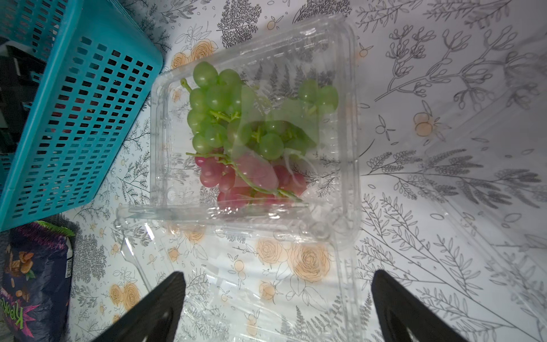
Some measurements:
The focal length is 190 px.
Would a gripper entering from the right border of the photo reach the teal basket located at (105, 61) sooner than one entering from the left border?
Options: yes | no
no

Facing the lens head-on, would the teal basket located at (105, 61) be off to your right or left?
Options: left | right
right

